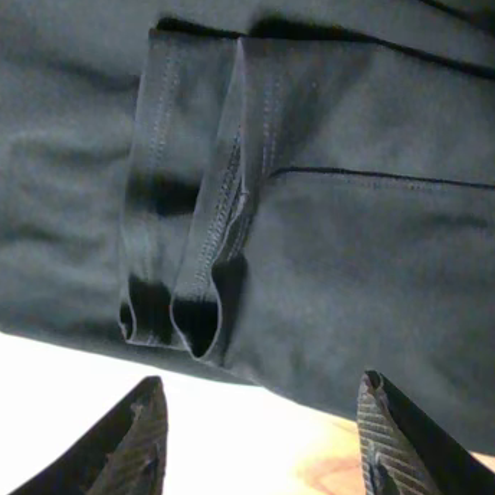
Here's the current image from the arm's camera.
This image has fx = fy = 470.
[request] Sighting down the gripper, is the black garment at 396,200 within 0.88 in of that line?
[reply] No.
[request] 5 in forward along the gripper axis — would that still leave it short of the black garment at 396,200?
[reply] No.
